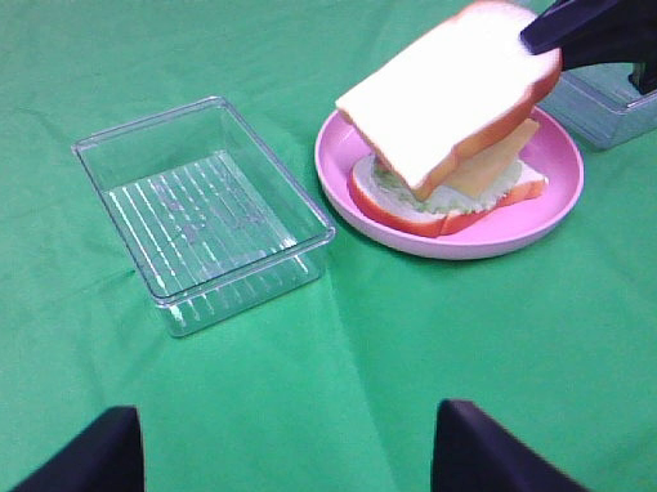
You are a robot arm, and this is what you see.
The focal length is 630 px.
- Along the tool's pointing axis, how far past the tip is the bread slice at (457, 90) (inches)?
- 12.6 inches
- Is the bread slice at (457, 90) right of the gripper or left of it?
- right
